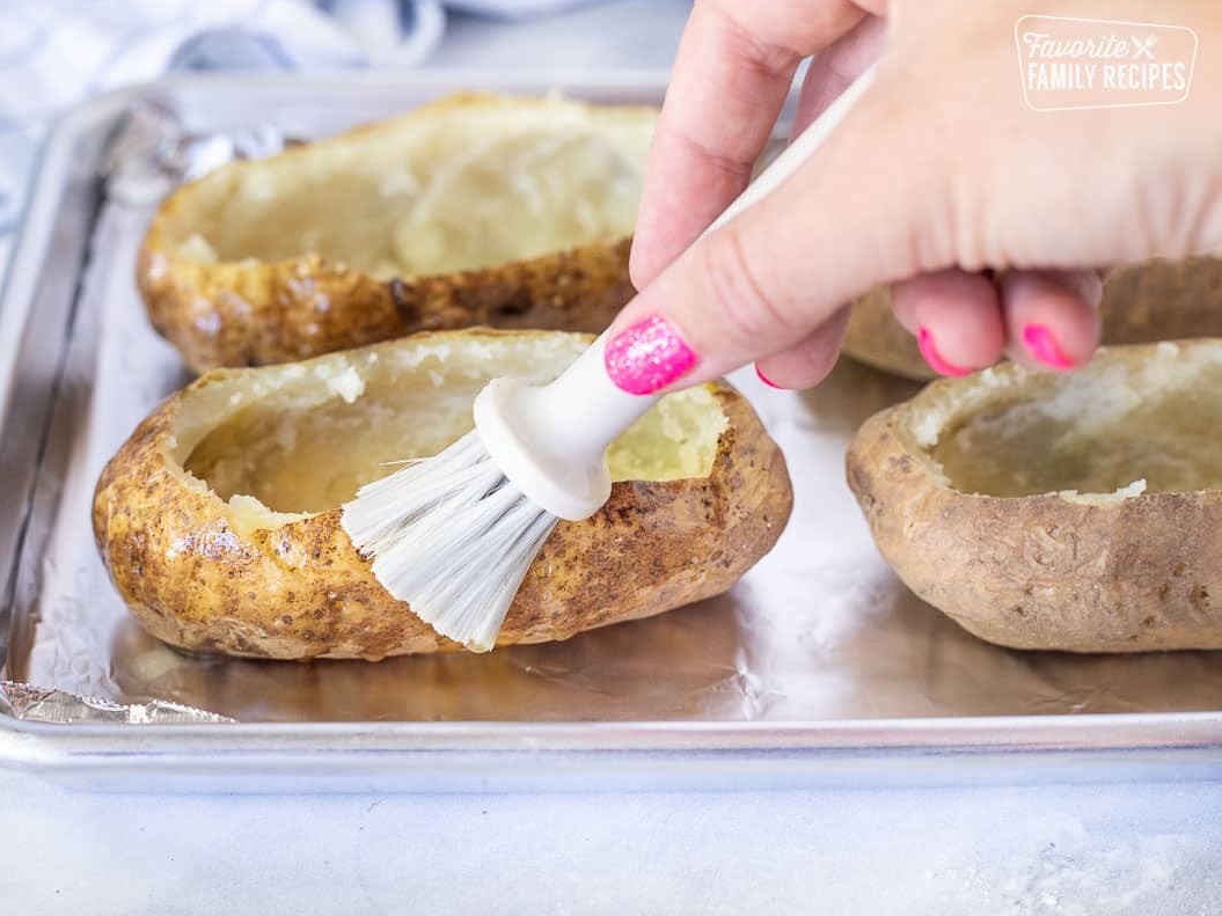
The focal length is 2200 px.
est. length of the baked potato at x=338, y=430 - 13.1 centimetres.
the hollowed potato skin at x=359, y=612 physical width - 5.9 centimetres.
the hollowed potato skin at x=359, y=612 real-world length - 12.4 centimetres.
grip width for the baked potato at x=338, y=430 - 5.9 centimetres.
